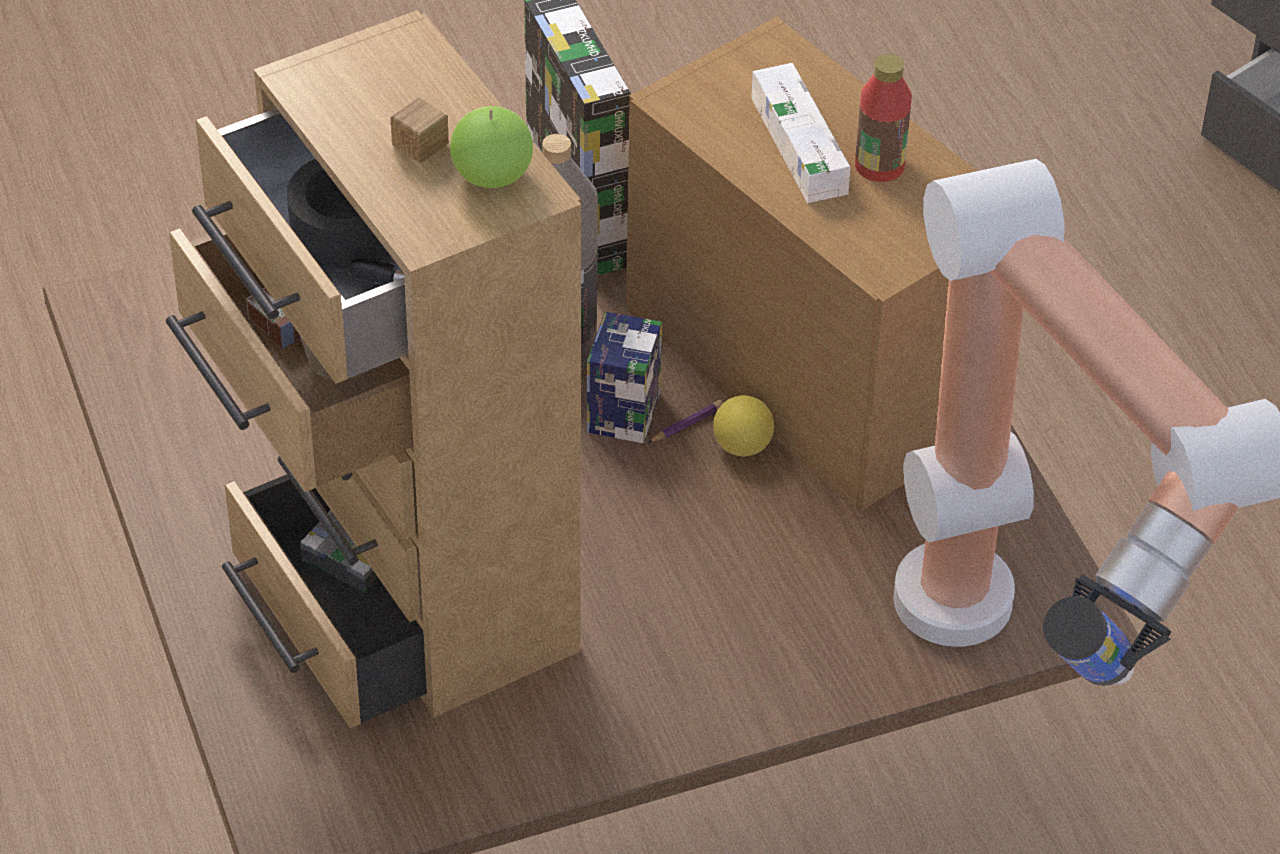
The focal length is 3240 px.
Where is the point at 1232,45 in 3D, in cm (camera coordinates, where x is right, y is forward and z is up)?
(96.4, 527.8, 62.1)

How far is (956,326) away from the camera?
311.6 cm

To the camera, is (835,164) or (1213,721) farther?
(1213,721)

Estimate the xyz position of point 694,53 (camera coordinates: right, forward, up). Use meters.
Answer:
(0.088, 5.246, 0.604)

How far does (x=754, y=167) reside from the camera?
3.422 m

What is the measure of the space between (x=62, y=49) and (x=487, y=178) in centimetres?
249.9

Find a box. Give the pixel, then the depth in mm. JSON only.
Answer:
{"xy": [624, 377], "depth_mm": 3514}

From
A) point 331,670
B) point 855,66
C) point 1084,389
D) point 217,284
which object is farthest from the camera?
point 855,66

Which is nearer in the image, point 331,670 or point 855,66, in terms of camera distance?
point 331,670

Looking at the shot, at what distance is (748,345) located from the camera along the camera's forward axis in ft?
11.617

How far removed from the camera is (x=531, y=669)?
335.7 centimetres

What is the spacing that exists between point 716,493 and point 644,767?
380 millimetres

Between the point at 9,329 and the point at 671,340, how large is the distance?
4.869 ft

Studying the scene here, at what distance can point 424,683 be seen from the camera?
3.312 metres

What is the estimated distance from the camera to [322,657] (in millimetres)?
3282

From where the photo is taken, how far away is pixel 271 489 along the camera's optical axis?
3399 mm

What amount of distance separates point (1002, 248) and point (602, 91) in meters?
0.706

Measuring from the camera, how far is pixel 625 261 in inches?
148.17
